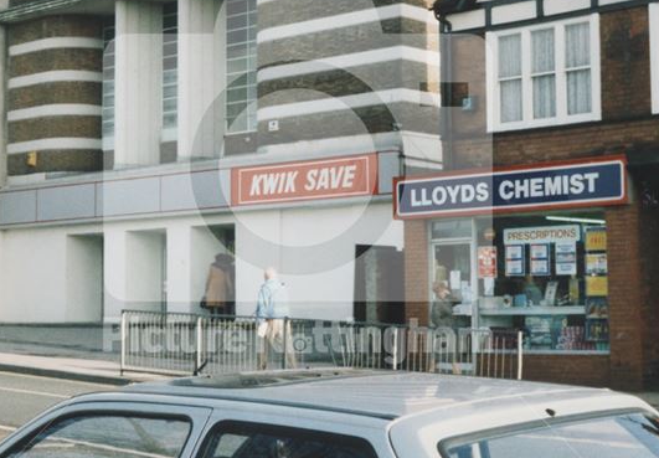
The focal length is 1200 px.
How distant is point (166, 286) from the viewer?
102 feet

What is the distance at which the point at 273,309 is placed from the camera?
804 inches

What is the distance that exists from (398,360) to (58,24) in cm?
1861

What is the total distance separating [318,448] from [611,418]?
3.09 ft

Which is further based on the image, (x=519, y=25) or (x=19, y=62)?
(x=19, y=62)

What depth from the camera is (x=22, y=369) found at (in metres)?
22.0

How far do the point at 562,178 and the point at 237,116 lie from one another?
39.2 ft

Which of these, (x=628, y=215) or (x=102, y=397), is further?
(x=628, y=215)

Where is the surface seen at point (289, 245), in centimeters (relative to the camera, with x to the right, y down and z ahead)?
(-91, 36, 2734)

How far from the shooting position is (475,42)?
23.2m

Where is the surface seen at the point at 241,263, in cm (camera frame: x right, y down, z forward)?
(-211, 83, 2873)

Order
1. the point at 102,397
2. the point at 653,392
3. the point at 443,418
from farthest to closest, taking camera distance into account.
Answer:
the point at 653,392 > the point at 102,397 > the point at 443,418

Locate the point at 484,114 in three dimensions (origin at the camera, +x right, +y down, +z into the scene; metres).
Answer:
(2.96, -2.18, 22.85)

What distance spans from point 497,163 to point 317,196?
518 centimetres

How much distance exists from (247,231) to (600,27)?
34.2 feet

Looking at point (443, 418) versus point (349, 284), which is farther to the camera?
point (349, 284)

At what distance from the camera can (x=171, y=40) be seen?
3350 cm

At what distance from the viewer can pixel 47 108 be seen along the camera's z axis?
34640 mm

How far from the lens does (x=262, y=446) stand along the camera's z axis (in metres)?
3.40

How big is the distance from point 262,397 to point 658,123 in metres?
18.0

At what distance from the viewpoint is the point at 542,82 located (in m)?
22.1

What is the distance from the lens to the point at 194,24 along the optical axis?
3105cm

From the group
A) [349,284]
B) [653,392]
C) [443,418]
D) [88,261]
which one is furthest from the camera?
[88,261]
